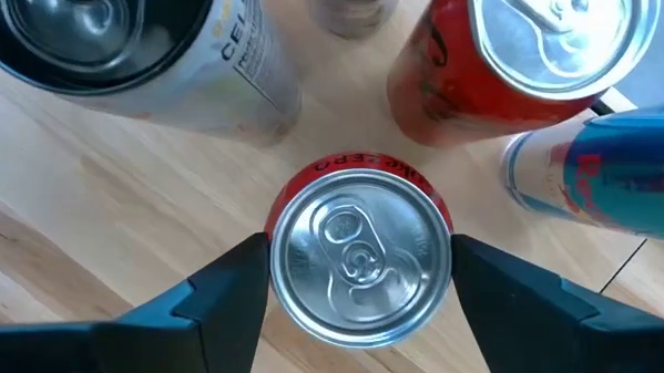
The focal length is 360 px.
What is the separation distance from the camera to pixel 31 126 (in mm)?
277

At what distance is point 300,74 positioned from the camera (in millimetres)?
227

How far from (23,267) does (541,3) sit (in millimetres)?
372

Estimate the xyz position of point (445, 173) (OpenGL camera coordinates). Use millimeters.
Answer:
(72, 9, -230)

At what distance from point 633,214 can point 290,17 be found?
20.3 centimetres

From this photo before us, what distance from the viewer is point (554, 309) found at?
0.209 feet

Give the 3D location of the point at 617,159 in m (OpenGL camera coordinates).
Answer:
(0.109, 0.010, -0.136)

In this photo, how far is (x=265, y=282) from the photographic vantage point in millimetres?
96

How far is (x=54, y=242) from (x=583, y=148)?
356 millimetres

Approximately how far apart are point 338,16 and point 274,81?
0.271ft

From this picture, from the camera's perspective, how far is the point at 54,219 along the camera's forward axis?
0.281 meters

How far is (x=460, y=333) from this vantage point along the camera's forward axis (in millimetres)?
235

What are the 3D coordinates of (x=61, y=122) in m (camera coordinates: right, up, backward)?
(-0.209, 0.050, -0.277)

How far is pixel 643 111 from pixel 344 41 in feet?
0.510

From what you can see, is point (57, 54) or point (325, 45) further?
point (325, 45)

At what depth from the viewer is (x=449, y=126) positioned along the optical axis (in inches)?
5.97

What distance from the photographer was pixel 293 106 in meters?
0.196

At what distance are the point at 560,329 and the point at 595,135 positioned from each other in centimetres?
12.3

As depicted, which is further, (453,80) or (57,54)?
(453,80)

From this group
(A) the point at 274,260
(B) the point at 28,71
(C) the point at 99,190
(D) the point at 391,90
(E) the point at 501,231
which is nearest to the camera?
(B) the point at 28,71

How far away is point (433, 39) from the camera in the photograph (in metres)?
0.119

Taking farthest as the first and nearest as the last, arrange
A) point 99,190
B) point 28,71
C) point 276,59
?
point 99,190
point 276,59
point 28,71

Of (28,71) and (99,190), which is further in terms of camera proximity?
(99,190)
